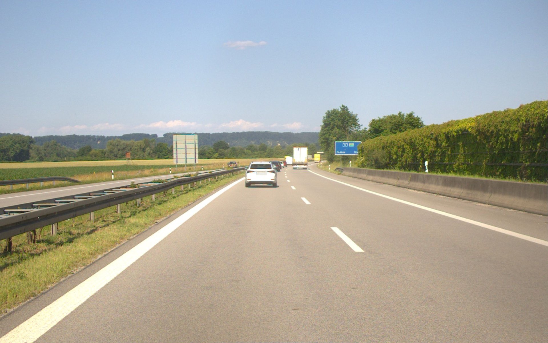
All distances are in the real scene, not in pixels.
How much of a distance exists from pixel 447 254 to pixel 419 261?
140cm

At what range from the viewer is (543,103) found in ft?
115

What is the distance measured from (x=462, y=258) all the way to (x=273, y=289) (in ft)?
16.2

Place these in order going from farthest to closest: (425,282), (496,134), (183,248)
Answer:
1. (496,134)
2. (183,248)
3. (425,282)

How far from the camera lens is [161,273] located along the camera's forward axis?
13399 millimetres

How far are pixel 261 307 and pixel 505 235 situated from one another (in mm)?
10786

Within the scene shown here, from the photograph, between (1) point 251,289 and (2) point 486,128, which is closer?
(1) point 251,289

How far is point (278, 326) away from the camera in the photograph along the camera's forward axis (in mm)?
9158

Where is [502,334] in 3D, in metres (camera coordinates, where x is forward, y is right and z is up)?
(8.91, 2.10, -1.50)

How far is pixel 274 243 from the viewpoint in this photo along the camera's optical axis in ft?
59.4

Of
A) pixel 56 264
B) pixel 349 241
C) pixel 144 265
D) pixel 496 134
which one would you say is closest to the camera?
pixel 56 264

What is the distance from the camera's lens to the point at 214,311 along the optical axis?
10117 millimetres

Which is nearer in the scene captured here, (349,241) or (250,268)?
(250,268)

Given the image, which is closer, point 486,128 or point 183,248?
point 183,248

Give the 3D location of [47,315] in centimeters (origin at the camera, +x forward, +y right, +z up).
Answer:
(981, -225, -147)

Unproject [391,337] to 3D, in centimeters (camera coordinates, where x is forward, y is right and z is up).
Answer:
(871, 106, -150)

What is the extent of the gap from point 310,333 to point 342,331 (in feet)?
0.99

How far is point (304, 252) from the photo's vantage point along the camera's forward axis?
1638 cm

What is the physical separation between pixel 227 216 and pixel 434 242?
893 cm

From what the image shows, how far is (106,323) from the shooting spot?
370 inches

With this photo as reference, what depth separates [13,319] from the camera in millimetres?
9676

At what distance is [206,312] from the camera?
10072mm

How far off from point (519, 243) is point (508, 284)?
6.16 m
